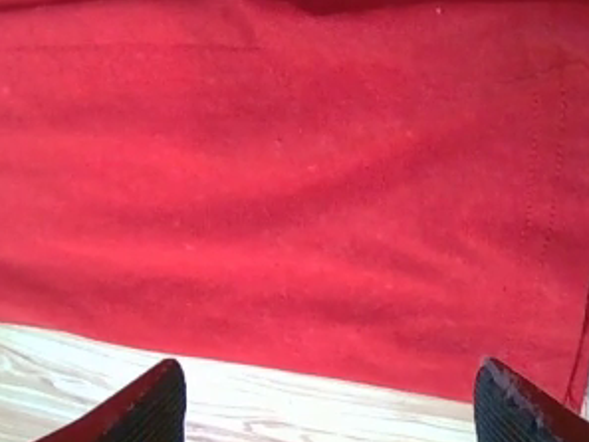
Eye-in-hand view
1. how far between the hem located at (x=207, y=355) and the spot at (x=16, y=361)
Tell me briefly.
Approximately 0.101 meters.
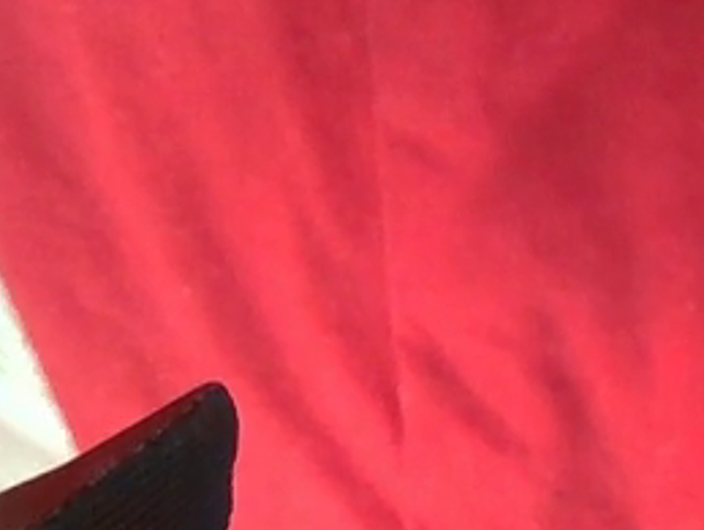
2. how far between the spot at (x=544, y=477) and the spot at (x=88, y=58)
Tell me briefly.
Approximately 0.131 meters.
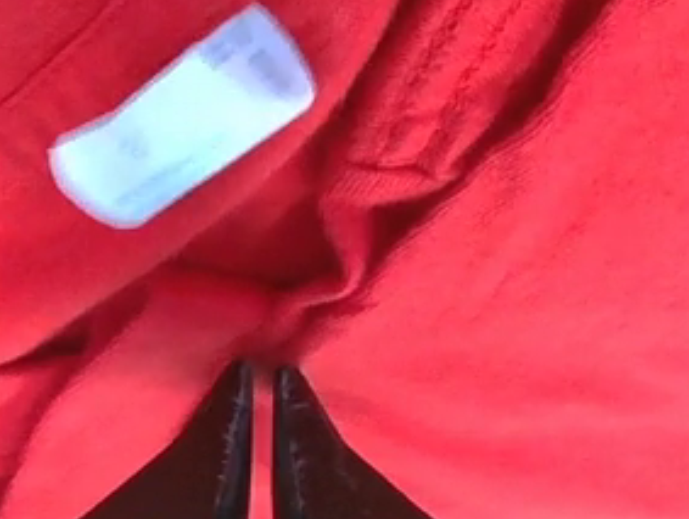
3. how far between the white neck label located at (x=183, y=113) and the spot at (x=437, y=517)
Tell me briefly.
Approximately 0.110 meters.
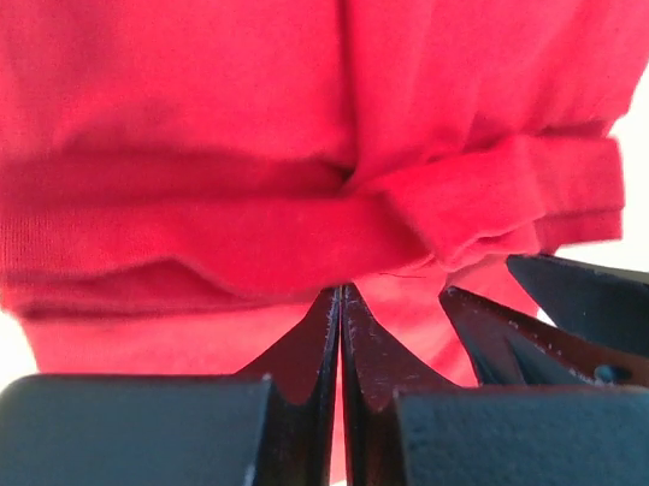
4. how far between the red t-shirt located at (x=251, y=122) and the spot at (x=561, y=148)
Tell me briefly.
Approximately 0.119 meters.
